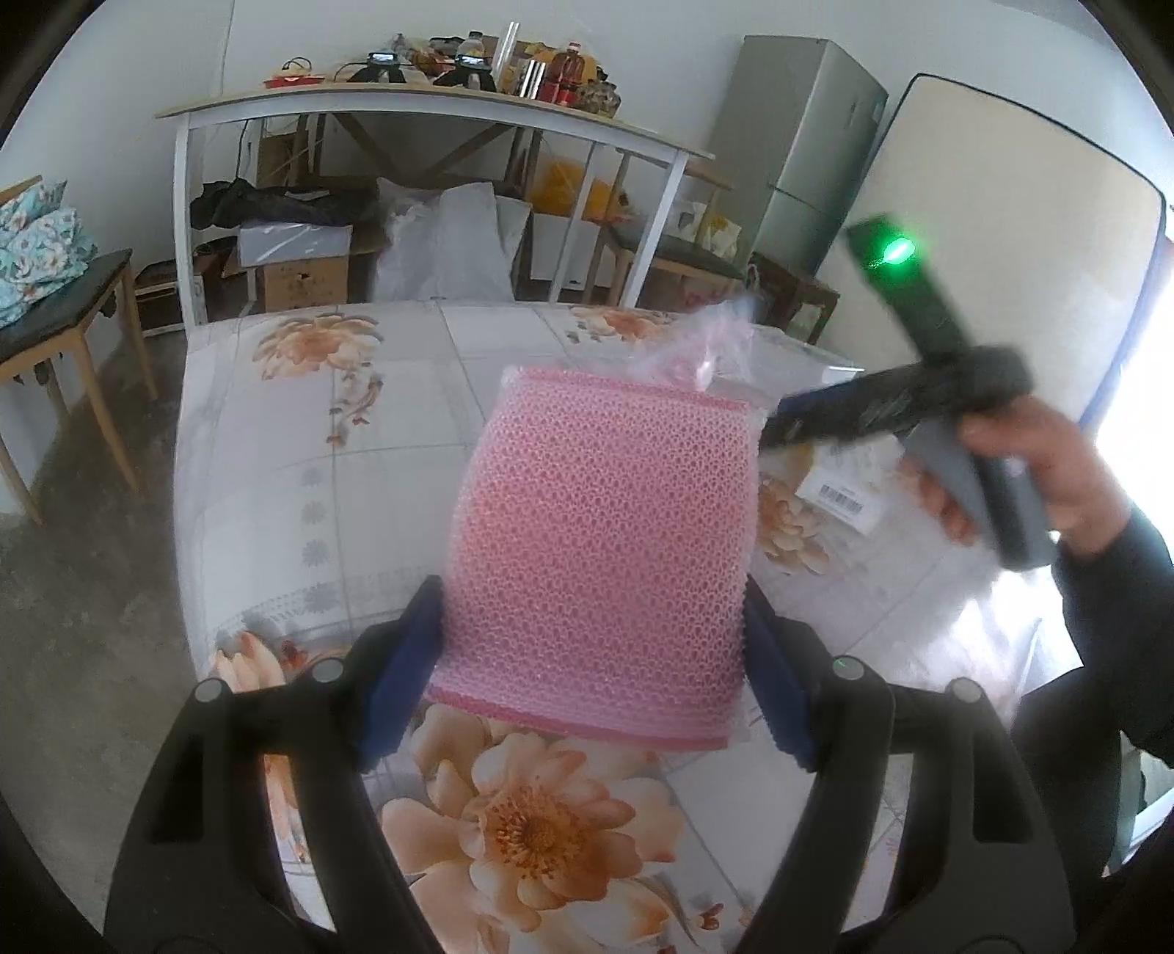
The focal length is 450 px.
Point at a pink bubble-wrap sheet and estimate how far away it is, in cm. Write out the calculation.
Pixel: (602, 551)
Edge pixels: (450, 530), (746, 574)
Apparent size = sqrt((746 - 450)^2 + (574 - 530)^2) = 299 px
Physical size ≈ 7.9 cm
Depth = focal length * physical size / apparent size = 450 * 7.9 / 299 = 11.9 cm
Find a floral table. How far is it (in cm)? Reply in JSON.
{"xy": [293, 456], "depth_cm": 21.4}
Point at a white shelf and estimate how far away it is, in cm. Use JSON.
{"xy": [439, 102], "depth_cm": 61.1}
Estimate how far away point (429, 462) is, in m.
0.242
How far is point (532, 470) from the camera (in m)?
0.125
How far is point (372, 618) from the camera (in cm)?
16.5
